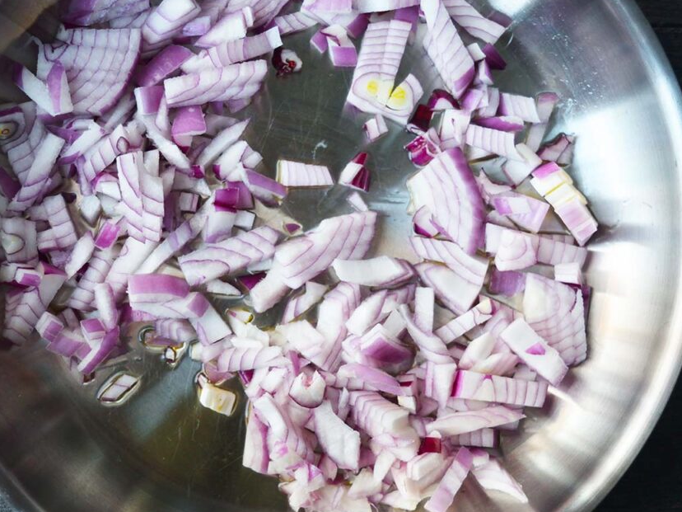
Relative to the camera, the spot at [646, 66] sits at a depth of 305 millimetres.
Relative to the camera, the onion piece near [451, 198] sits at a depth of 326 millimetres.
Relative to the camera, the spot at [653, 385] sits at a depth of 299 millimetres.
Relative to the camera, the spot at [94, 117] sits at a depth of 325 millimetres.
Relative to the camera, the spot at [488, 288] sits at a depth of 334 millimetres.
